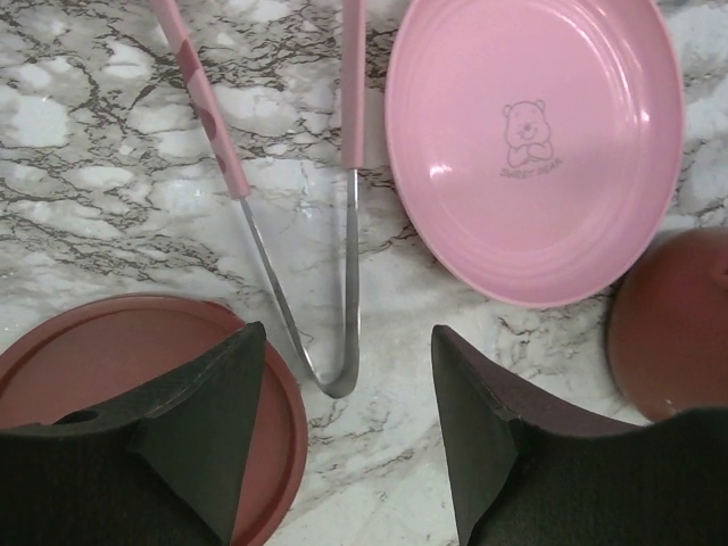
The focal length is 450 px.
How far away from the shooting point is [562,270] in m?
0.275

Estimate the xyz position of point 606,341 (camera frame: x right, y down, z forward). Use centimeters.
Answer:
(16.7, 4.4, 30.9)

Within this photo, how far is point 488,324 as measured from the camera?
0.898 feet

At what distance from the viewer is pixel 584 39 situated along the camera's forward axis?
26.8 cm

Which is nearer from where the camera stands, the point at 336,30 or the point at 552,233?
the point at 336,30

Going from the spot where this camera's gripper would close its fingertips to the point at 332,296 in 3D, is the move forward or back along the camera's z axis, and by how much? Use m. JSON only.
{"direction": "forward", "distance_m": 0.089}

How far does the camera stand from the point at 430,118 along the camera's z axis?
0.241m

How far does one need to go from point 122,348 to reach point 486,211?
203 mm

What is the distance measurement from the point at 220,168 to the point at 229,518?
0.510 feet

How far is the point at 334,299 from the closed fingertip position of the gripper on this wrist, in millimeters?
91

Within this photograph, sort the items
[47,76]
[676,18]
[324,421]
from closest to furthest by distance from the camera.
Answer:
[47,76]
[324,421]
[676,18]

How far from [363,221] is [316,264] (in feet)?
0.112

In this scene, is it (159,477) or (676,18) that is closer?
(159,477)

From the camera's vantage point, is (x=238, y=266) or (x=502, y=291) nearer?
(x=238, y=266)

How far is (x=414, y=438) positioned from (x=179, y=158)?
7.83 inches

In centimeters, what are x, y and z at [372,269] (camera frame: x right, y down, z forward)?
(0.3, -0.5, 24.4)

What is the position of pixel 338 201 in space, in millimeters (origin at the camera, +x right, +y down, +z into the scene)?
(-15, -40, 234)

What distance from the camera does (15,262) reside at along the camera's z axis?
0.618 feet

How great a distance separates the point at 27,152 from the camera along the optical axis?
18.6cm

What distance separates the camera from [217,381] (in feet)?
0.331

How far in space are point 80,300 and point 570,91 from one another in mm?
291

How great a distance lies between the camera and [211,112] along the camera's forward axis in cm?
20.0

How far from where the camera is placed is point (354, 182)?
0.770 ft

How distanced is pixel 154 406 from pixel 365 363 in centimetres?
17.5

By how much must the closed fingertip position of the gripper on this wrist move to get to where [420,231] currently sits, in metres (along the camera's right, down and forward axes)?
(0.033, -0.042, 0.071)

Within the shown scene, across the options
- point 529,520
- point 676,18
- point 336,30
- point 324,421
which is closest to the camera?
point 529,520

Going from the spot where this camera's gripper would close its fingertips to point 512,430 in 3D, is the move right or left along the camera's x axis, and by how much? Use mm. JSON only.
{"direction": "right", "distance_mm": 29}
